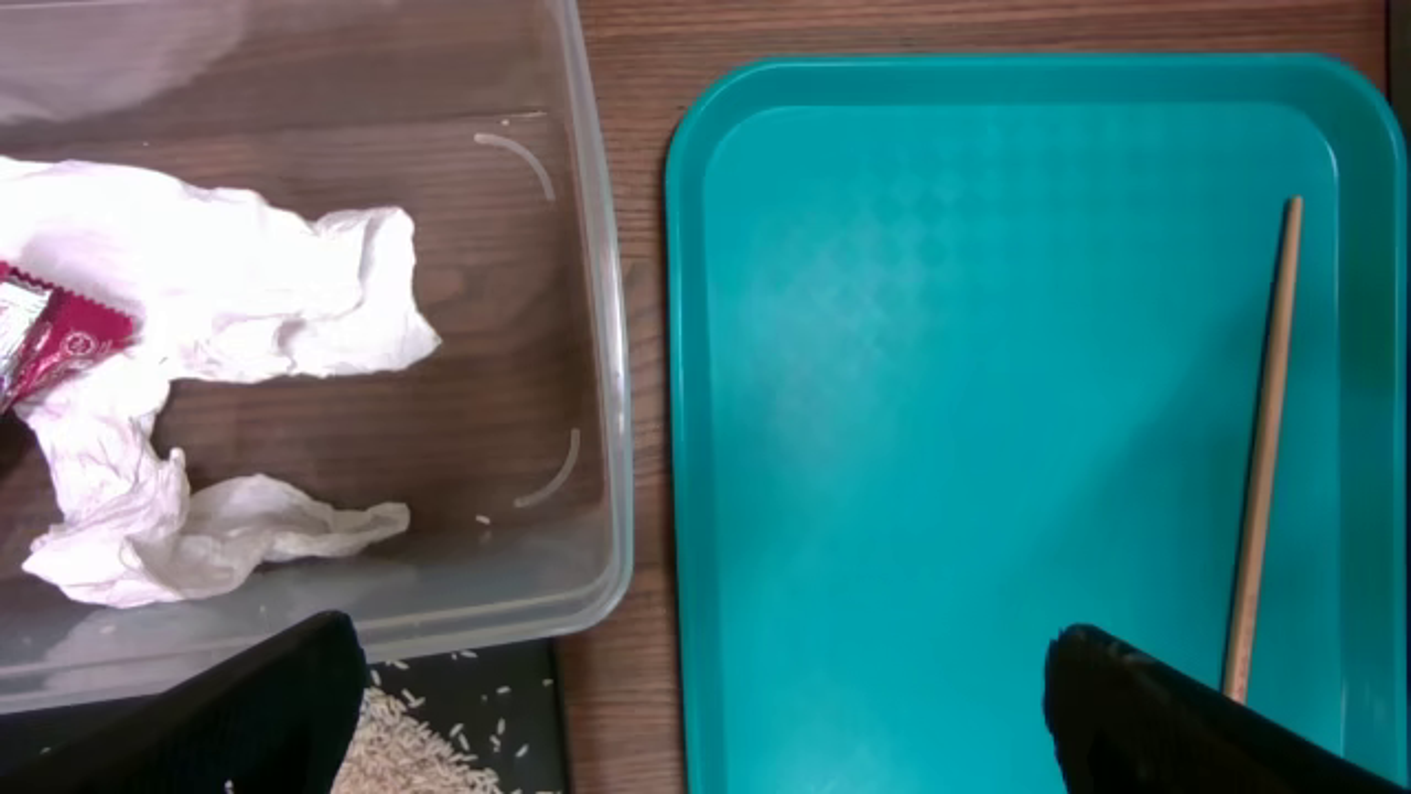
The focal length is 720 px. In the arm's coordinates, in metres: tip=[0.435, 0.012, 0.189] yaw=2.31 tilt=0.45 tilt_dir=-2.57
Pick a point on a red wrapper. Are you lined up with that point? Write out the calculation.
Red wrapper: pixel (58, 342)
Where the gripper would land: (667, 480)
Error right in the picture: about -0.197 m
Error up in the picture: about 0.048 m
Picture right, in the arm's axes = (cos(yaw), sin(yaw)) = (cos(2.31), sin(2.31)) = (-0.674, 0.739)
Picture up, in the arm's axes = (-sin(yaw), cos(yaw)) = (-0.739, -0.674)
Move = error right * picture right + error up * picture up = -0.197 * (-0.674, 0.739) + 0.048 * (-0.739, -0.674) = (0.097, -0.178) m
New position = tip + move = (0.435, 0.012) + (0.097, -0.178) = (0.532, -0.166) m
Distance to move = sqrt(0.097^2 + (-0.178)^2) = 0.203 m
Lined up (within 0.02 m)? 0.203 >= 0.02, so no
